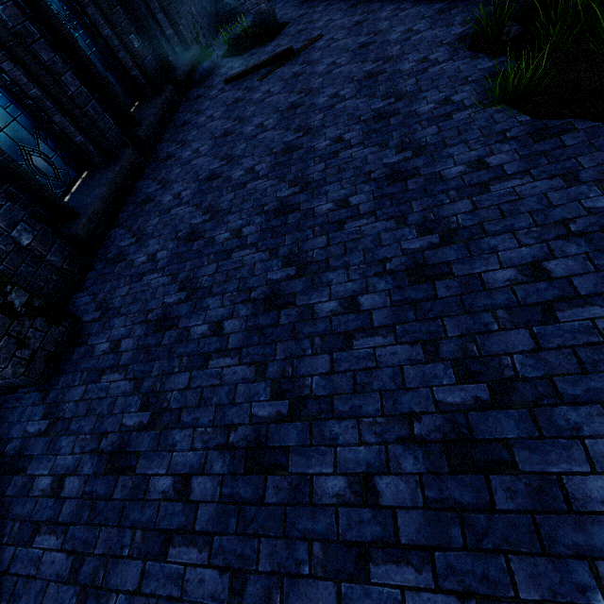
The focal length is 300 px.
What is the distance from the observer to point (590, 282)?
87.8 inches

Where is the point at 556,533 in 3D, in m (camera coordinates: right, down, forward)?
(1.36, 1.24, 1.62)

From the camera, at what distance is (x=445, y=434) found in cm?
204

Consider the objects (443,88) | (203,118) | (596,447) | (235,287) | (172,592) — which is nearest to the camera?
(596,447)

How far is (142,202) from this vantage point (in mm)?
5891

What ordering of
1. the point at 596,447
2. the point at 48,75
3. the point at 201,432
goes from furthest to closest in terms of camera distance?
1. the point at 48,75
2. the point at 201,432
3. the point at 596,447

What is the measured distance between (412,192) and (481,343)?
1.91 meters

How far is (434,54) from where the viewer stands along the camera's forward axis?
4.93 m

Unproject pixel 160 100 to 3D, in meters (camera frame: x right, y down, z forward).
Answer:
(-3.40, -4.85, 7.27)

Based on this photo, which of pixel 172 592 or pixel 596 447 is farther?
pixel 172 592

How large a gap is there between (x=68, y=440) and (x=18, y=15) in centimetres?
651

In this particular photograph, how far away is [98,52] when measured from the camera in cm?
672

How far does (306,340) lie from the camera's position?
2.84 m

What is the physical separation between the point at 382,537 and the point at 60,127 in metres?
7.42

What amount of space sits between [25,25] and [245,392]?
6.89m

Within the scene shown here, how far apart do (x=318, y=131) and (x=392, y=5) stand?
4782 millimetres

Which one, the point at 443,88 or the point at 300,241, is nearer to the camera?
the point at 300,241

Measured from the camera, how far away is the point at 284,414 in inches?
99.2

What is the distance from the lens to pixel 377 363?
8.11 feet

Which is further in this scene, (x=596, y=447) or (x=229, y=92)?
(x=229, y=92)

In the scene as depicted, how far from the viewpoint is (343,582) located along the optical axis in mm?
1816

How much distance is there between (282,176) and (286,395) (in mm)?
3357

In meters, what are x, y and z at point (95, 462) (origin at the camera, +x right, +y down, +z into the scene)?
(-2.01, 1.57, 2.94)
